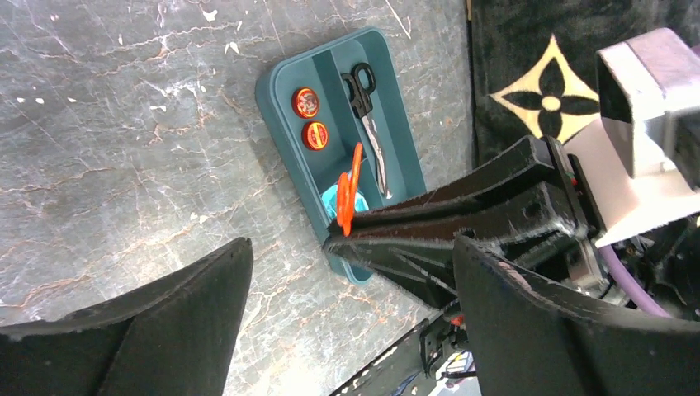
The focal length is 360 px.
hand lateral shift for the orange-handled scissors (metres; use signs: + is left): 0.003
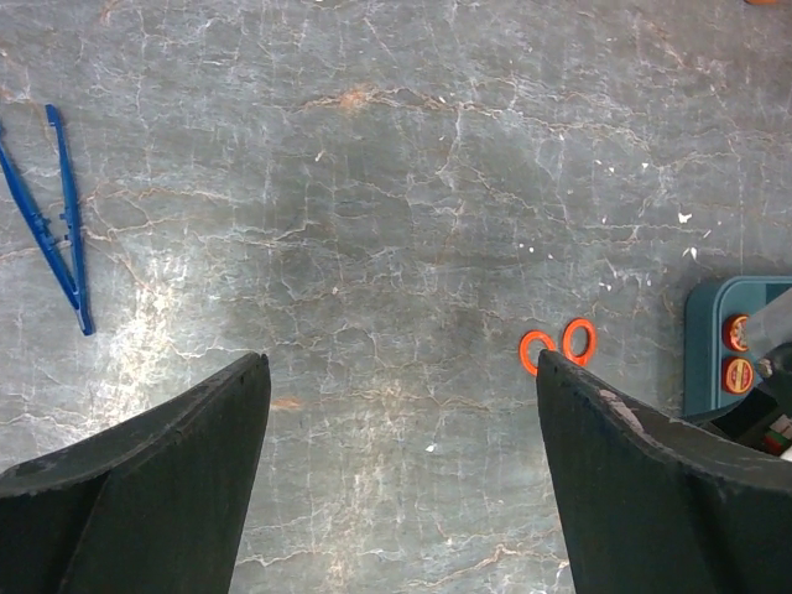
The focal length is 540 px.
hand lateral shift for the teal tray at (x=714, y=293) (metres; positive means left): -0.196
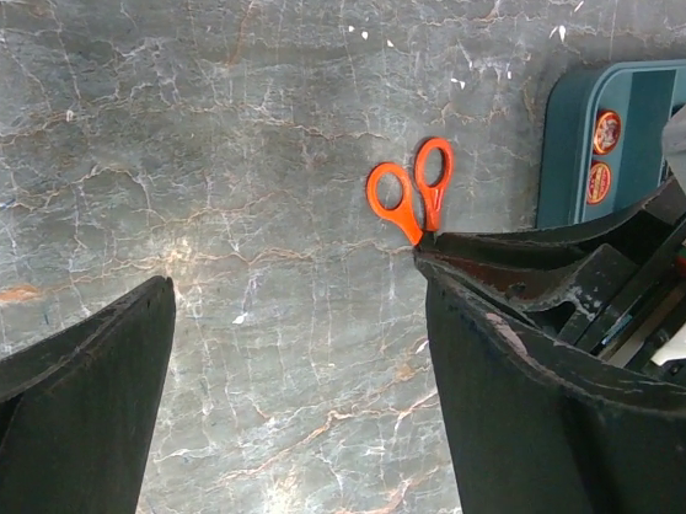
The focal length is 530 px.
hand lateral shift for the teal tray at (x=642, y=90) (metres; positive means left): -0.205
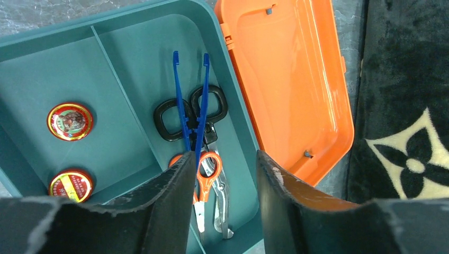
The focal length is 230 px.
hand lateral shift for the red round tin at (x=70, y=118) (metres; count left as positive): 0.101
